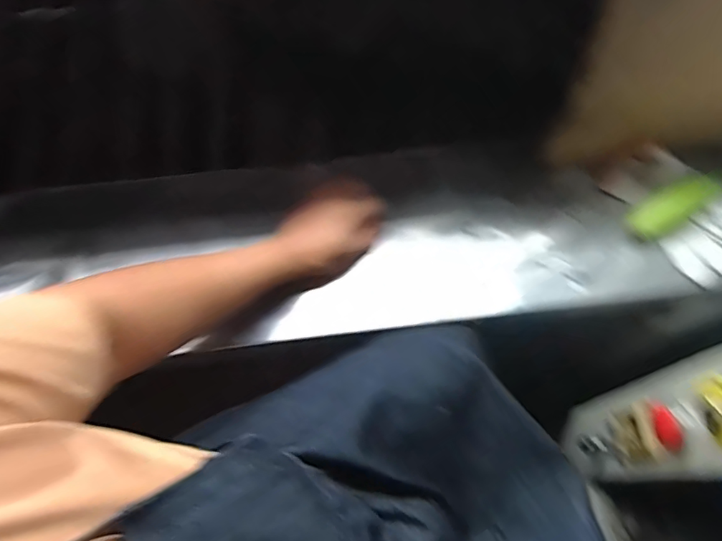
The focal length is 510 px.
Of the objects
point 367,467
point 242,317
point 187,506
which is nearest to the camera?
point 187,506

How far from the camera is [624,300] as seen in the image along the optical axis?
1.866ft

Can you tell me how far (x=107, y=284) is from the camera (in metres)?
0.436

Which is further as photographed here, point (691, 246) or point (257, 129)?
point (257, 129)

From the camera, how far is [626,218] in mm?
598

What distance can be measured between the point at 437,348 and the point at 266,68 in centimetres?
51.8

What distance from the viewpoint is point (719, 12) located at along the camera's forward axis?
0.438 metres

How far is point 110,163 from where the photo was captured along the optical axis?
28.75 inches

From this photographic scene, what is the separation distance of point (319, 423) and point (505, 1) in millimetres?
743

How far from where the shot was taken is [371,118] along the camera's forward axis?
37.05 inches

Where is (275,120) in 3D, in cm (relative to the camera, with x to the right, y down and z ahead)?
(-13.7, -24.4, 85.5)

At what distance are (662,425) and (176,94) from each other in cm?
72.3

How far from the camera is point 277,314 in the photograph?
0.575 m

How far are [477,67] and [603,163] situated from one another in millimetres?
393

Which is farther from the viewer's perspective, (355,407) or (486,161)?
(486,161)

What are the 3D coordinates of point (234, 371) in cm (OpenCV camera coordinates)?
(-13.6, 10.9, 55.8)

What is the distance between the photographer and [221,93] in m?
0.783

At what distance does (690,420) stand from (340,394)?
1.090 ft

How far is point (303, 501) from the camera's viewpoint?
1.046ft

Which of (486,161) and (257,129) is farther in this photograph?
(257,129)

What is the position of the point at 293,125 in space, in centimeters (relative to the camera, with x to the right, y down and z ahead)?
(-11.1, -24.2, 87.6)

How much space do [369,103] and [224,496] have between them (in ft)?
2.516

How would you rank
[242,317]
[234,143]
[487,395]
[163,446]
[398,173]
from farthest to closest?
[234,143], [398,173], [242,317], [487,395], [163,446]
